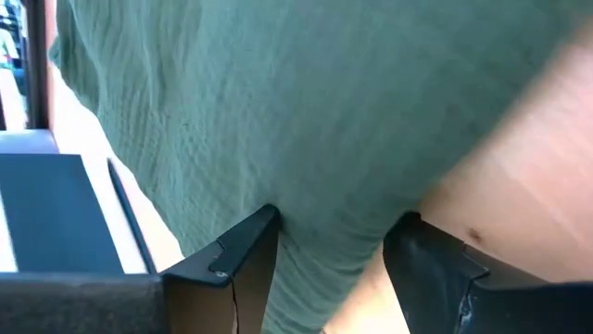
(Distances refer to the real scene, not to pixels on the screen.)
Q1. Measure the straight-line distance from the point at (540, 71) to the point at (531, 239).
A1. 4.2 centimetres

Q2. Please tell me the depth of the point at (272, 189) as seen from the camera.
A2. 12.1 centimetres

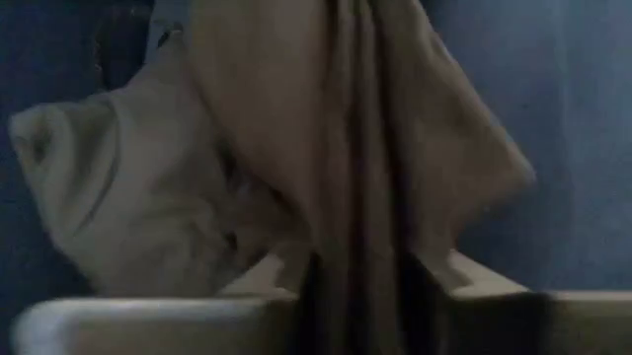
Q3. Measure the straight-line distance from the point at (447, 276) to the point at (329, 70).
A3. 6.0 centimetres

Q4. Please tell me the depth of the point at (447, 276) as seen from the camera.
A4. 6.3 centimetres

